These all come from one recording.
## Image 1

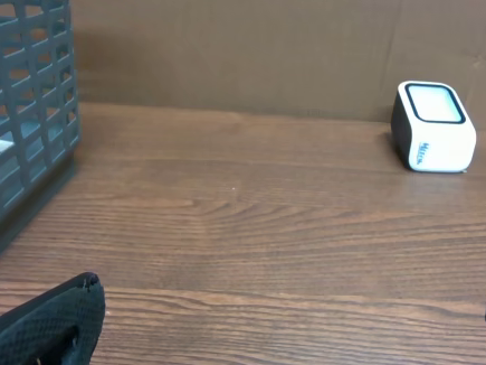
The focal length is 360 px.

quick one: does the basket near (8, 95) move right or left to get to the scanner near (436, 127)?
right

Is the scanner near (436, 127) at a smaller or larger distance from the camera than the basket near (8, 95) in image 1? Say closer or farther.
farther

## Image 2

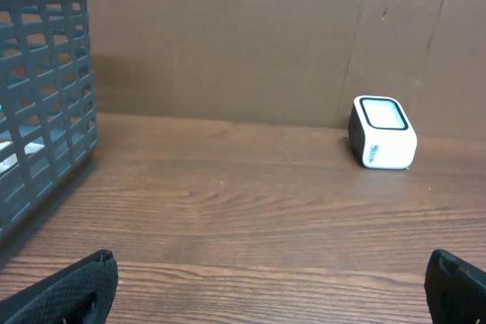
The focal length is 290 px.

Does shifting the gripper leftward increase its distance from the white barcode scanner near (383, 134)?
yes

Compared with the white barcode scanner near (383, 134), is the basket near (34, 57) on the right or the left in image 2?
left

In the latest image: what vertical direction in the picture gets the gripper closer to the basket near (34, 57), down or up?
up

